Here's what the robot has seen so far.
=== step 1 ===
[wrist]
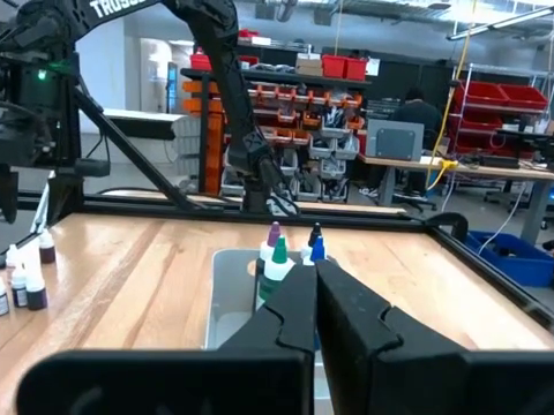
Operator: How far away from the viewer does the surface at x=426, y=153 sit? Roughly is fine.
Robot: The depth is 8 feet.
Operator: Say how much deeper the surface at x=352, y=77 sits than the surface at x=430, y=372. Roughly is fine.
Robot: By about 7 feet.
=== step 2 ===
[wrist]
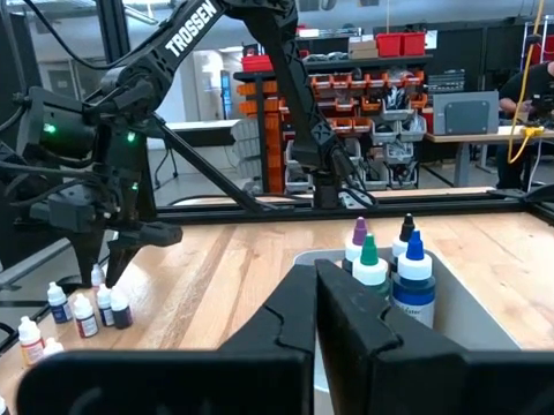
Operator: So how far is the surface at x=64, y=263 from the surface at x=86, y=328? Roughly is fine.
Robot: It comes to 9 feet.
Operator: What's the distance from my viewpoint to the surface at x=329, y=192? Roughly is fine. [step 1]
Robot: I'd estimate 8 feet.
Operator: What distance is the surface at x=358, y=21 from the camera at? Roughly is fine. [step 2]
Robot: Close to 13 feet.
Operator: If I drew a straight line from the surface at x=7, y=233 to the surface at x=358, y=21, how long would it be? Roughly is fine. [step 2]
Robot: About 12 feet.
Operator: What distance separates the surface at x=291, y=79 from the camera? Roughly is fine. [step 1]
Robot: Estimated at 7 feet.
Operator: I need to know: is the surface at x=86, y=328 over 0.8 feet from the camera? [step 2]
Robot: yes
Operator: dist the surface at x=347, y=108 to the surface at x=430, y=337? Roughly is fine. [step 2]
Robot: approx 7 feet
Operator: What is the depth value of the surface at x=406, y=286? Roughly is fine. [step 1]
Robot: The surface at x=406, y=286 sits about 2 feet away.
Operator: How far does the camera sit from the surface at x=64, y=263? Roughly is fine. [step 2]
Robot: Approximately 9 feet.
